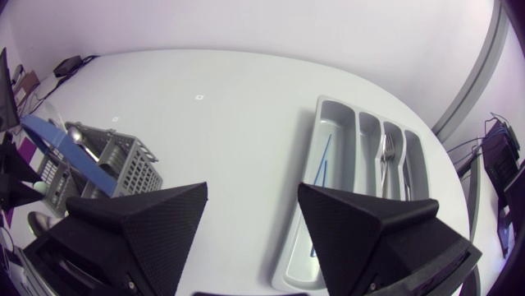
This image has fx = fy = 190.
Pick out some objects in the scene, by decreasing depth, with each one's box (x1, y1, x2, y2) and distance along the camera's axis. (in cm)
gray cutlery tray: [272, 95, 429, 293]; 34.2 cm
metal fork: [381, 134, 395, 196]; 34.0 cm

